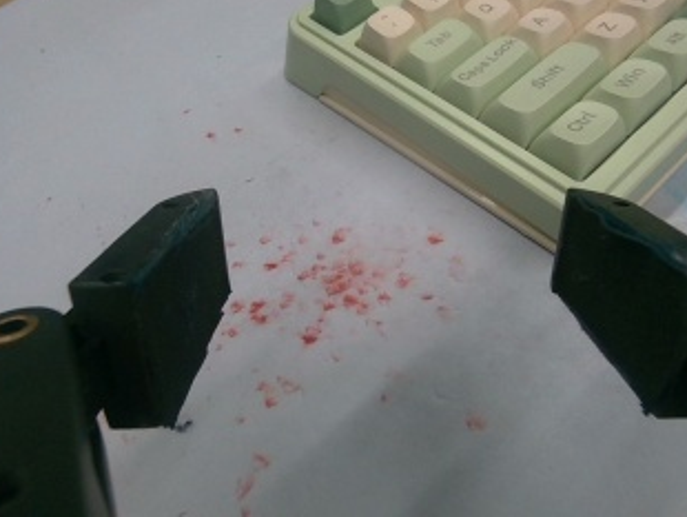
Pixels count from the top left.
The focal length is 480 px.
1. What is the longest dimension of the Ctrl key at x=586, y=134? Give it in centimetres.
2.3 centimetres, roughly.
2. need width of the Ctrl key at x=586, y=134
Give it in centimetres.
My estimate is 1.6 centimetres.
